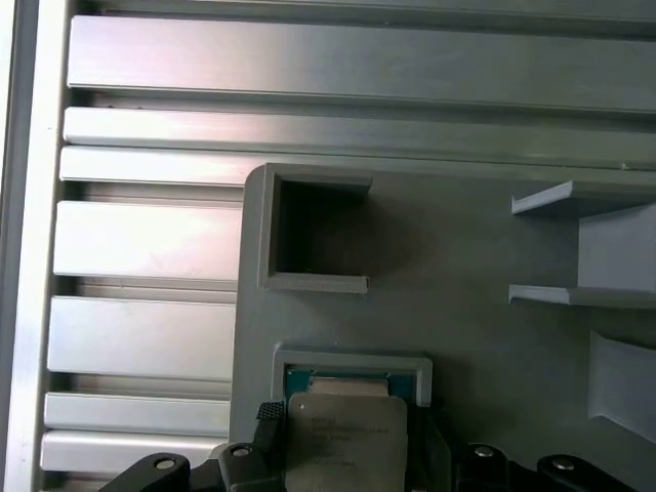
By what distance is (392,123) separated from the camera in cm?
17.0

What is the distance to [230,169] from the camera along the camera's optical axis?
0.170 meters

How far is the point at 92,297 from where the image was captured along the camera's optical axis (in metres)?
0.168

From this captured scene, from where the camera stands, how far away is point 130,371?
0.548ft

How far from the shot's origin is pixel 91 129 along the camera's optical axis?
171 millimetres

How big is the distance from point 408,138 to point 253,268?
0.083m

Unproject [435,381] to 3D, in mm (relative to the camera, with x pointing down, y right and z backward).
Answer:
(51, 43, -159)

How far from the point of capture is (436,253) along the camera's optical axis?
0.161 m

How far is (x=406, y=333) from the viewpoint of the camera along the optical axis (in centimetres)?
15.9

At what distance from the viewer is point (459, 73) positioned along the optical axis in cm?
17.1

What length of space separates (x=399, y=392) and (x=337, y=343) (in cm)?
2.9

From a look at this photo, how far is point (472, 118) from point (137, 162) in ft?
0.468

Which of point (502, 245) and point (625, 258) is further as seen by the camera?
point (502, 245)

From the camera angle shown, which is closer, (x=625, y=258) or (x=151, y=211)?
(x=625, y=258)

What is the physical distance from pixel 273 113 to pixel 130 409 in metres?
0.137

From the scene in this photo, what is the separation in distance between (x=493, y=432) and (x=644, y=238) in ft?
0.290

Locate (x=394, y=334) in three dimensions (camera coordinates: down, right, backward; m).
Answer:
(0.033, 0.027, -0.159)

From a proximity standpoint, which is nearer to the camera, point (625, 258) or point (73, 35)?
point (625, 258)

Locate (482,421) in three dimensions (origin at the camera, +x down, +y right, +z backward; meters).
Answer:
(0.067, 0.061, -0.158)

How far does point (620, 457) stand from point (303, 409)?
0.127 meters

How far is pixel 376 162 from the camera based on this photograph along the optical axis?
0.170 m
